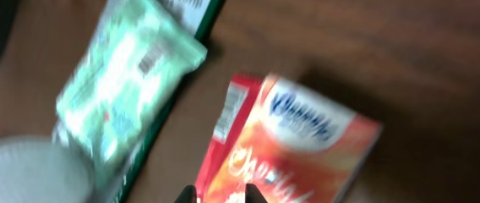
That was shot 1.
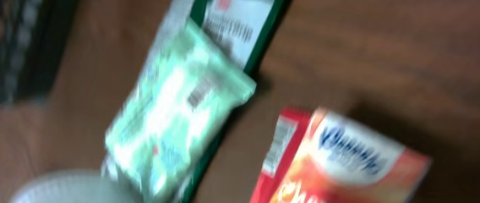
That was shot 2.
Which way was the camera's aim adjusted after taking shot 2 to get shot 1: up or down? Down
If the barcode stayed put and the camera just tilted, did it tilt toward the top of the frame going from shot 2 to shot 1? No
